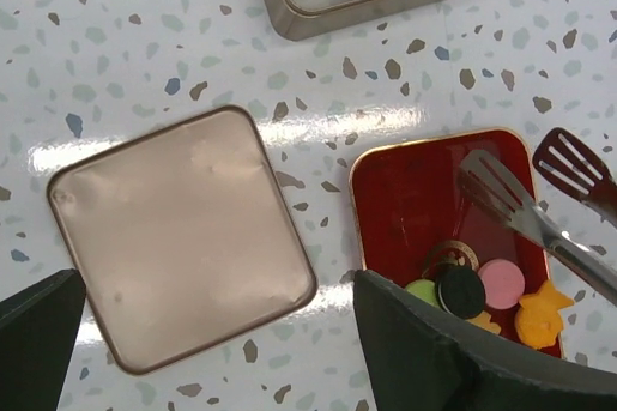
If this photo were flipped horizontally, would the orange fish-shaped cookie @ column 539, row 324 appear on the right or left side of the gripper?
Left

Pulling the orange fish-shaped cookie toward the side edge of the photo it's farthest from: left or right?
Left

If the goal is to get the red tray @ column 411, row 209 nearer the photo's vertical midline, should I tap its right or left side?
Right

